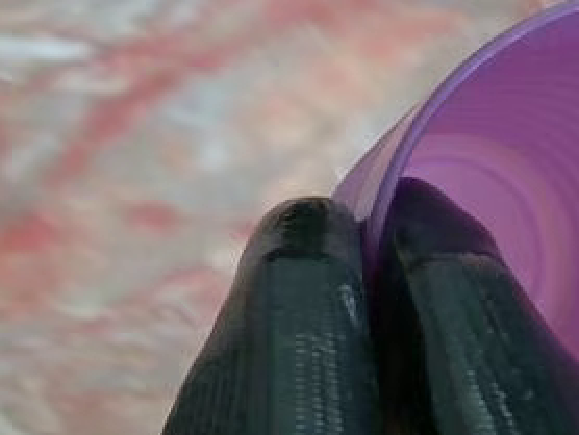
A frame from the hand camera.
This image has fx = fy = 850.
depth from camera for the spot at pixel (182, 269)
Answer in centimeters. 35.3 cm.
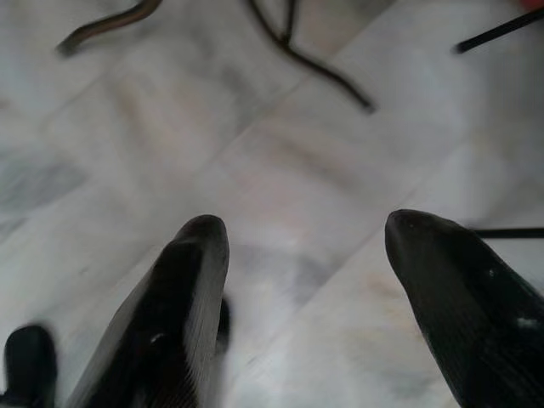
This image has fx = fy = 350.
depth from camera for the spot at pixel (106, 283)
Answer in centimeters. 61.8 cm.
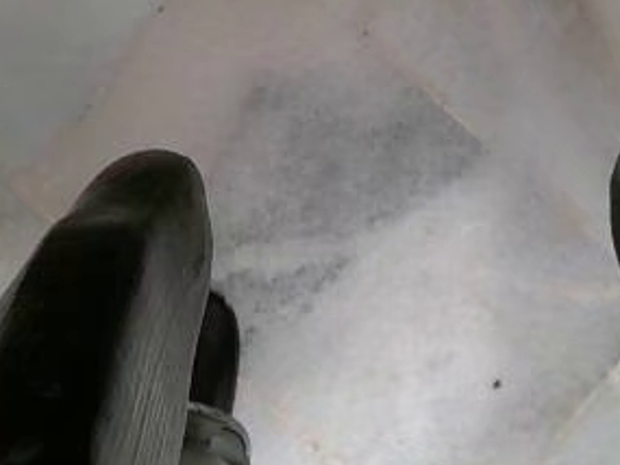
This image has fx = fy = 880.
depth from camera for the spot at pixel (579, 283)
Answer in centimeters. 67.2 cm.
